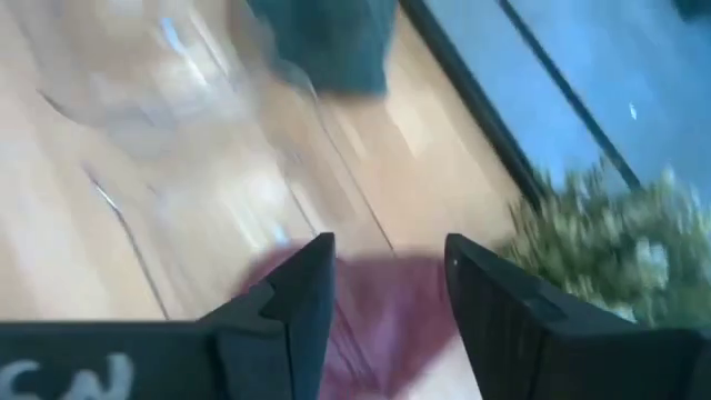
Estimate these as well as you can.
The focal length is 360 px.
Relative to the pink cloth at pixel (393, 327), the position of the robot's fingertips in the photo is higher.
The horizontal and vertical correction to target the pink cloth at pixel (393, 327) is 1 centimeter right and 6 centimeters down.
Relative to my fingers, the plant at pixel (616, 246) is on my right.
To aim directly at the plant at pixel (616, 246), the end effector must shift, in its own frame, down.
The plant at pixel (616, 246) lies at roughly 22 centimeters from the camera.
